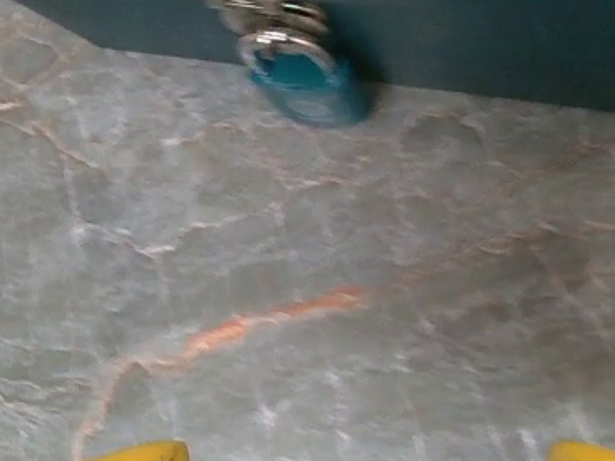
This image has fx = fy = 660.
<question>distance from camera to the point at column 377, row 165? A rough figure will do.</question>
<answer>17 cm.</answer>
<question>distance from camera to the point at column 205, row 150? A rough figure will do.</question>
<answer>19 cm.</answer>
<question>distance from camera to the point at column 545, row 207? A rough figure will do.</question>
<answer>16 cm.</answer>
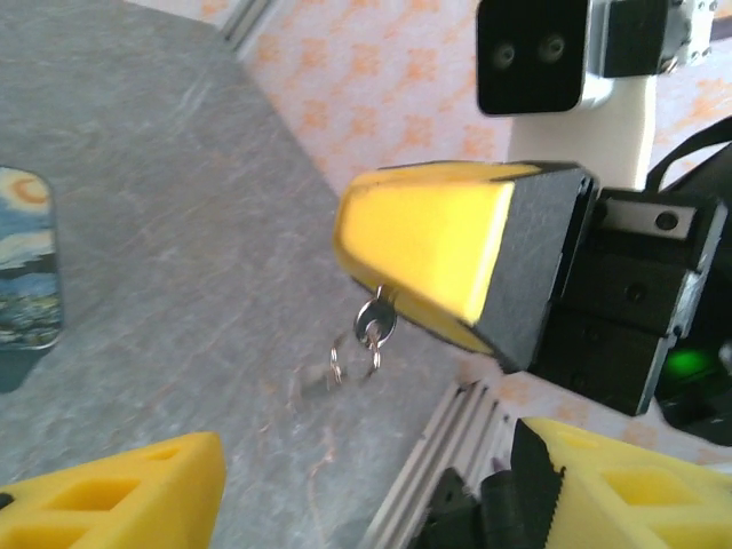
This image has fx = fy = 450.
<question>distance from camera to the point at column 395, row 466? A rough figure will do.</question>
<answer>51 cm.</answer>
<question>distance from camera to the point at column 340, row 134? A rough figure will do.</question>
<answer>76 cm.</answer>
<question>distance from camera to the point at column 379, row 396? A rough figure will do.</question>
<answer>55 cm.</answer>
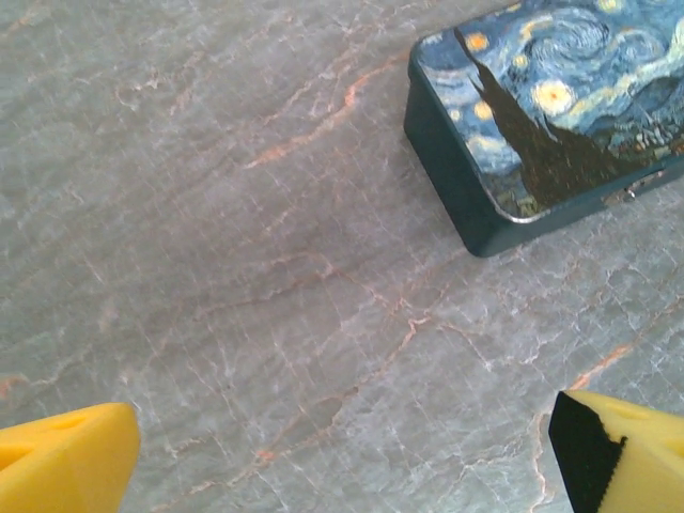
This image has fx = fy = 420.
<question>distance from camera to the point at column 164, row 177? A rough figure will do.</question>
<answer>32 cm.</answer>
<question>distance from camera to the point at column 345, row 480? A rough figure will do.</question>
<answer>25 cm.</answer>
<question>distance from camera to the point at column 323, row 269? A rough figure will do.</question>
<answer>29 cm.</answer>
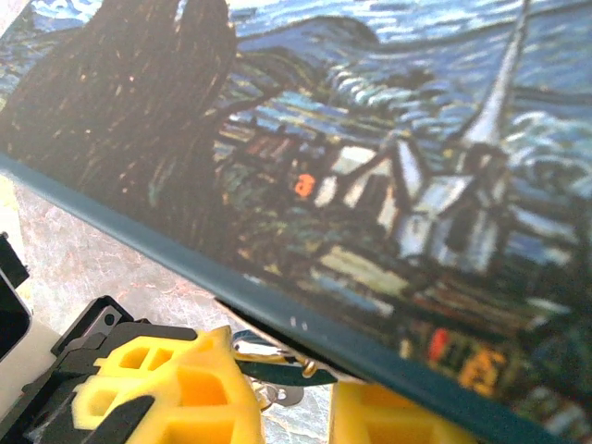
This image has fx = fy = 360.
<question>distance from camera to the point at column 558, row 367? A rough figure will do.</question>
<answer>5 cm.</answer>
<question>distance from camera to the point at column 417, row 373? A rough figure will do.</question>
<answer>5 cm.</answer>
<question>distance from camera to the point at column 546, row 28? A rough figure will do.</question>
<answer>6 cm.</answer>
